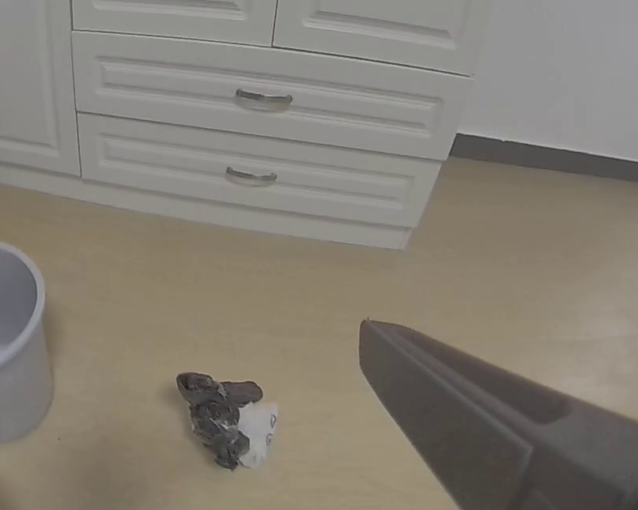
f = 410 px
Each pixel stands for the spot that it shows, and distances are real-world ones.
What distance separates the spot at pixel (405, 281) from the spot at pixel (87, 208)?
~77.2 cm
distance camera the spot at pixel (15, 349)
~37.6 cm
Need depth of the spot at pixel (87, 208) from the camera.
~88.7 cm
